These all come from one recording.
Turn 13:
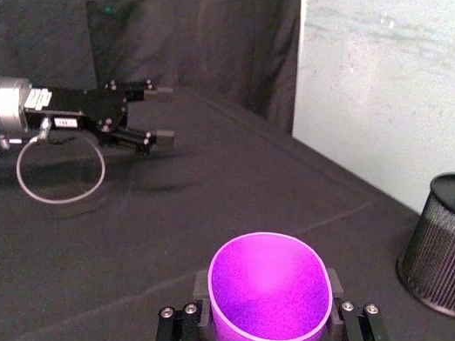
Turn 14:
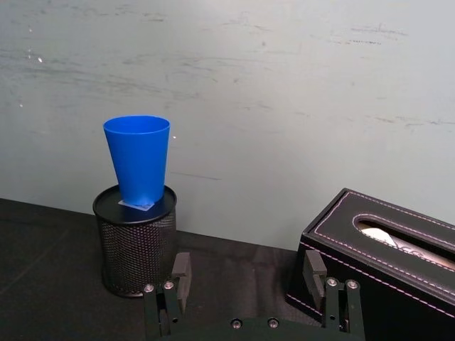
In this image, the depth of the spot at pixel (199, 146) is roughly 62.4cm.
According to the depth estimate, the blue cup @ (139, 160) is 25.9cm from the camera.
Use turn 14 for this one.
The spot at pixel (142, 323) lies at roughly 27.2cm from the camera.
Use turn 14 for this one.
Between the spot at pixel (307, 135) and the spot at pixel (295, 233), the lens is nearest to the spot at pixel (307, 135).
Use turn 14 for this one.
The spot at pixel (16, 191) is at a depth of 82.2cm.
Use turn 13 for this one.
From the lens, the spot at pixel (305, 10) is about 91.3cm away.
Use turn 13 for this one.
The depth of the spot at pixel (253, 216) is 40.4cm.
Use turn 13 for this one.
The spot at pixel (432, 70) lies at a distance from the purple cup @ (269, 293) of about 63.9cm.
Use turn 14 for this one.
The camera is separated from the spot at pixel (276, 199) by 63.9cm.
